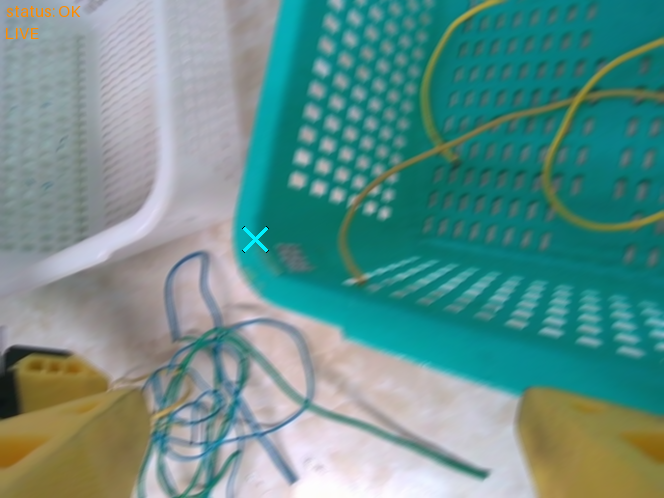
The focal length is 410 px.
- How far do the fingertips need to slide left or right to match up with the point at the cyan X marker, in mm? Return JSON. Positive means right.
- {"right_mm": -32}
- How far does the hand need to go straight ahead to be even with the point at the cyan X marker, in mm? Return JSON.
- {"value_mm": 87}
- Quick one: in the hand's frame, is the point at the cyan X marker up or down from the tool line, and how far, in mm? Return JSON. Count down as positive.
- {"down_mm": -4}
